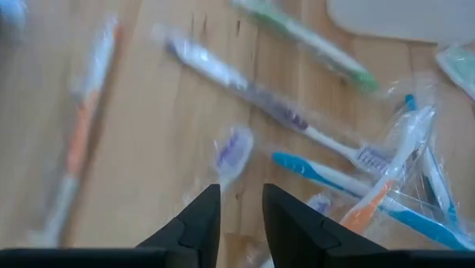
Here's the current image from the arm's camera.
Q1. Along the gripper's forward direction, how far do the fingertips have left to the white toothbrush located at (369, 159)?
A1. 0.062 m

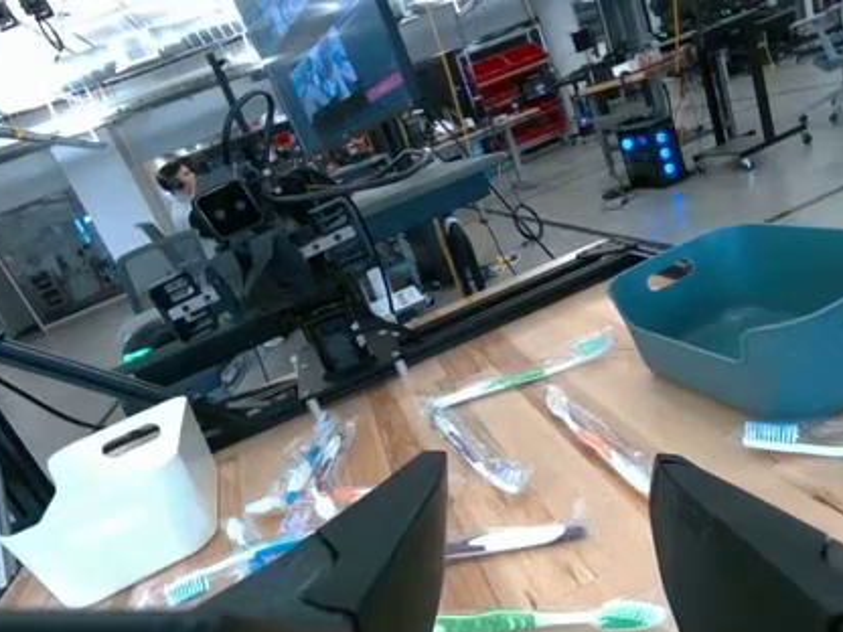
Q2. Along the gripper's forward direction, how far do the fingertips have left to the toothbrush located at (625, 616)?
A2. 0.153 m

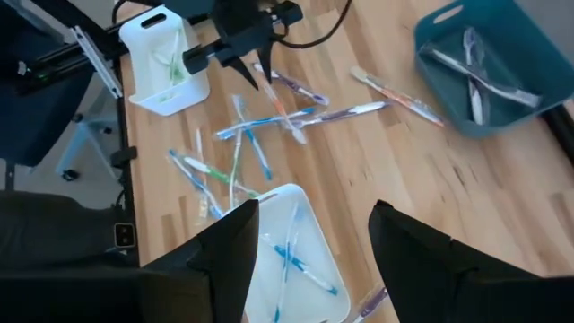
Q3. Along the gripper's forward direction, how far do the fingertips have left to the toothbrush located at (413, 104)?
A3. 0.399 m

